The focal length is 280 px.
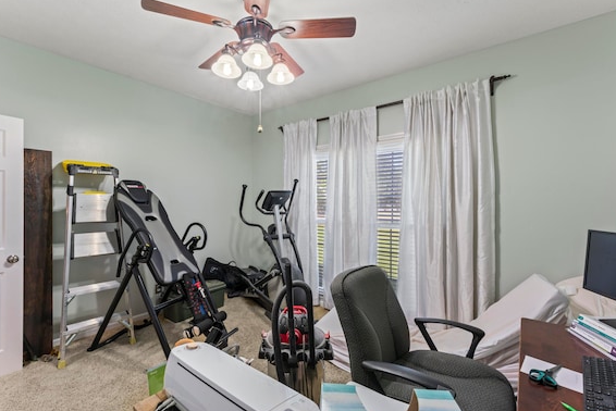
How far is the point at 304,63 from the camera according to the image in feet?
8.80

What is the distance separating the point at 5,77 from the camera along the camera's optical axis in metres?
2.20

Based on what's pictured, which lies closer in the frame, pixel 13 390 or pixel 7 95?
pixel 13 390

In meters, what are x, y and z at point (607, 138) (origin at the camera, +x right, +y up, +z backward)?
(2.11, 0.47, -2.08)

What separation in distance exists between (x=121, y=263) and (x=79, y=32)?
6.20 feet

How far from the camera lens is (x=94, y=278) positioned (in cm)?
272

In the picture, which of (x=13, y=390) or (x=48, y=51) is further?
(x=48, y=51)

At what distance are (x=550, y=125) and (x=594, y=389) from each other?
202 cm

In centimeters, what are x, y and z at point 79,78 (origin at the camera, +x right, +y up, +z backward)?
(-217, 120, -259)

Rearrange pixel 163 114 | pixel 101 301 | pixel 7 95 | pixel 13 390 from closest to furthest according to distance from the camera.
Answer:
pixel 13 390
pixel 7 95
pixel 101 301
pixel 163 114

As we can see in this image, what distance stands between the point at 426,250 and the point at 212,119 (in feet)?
9.97

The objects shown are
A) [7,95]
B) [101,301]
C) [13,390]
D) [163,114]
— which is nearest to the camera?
[13,390]

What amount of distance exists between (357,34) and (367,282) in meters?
1.90

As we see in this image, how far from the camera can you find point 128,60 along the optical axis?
2573mm

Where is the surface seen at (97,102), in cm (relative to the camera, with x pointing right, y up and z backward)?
(-209, 102, -272)

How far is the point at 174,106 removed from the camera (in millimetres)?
3343

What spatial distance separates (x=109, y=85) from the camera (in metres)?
2.79

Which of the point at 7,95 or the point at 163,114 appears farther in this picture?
the point at 163,114

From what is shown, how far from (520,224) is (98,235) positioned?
11.8ft

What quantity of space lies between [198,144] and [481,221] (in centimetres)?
323

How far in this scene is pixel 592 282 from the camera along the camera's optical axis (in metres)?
1.47

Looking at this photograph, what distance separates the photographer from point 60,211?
2.50 metres

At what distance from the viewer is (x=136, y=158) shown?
303 cm
